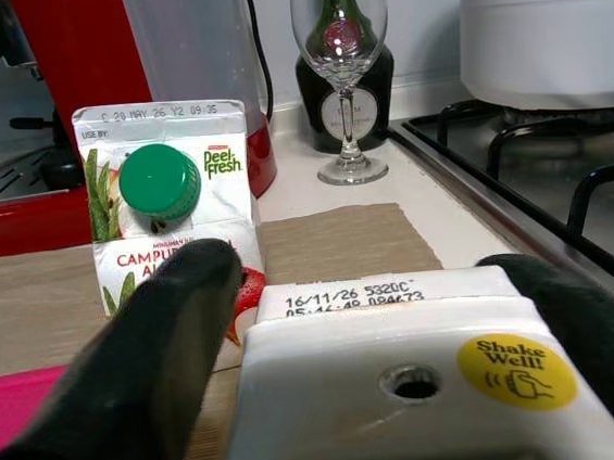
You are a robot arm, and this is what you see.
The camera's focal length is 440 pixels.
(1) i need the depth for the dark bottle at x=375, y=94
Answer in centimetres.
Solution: 39.5 cm.
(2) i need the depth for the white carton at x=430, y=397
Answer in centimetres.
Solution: 5.9 cm.
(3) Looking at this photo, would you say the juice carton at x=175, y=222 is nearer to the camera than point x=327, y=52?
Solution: Yes.
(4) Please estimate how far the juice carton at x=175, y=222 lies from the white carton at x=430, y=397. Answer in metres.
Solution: 0.126 m.
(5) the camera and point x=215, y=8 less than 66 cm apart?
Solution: Yes.
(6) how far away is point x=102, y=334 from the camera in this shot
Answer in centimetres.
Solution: 6.5 cm.
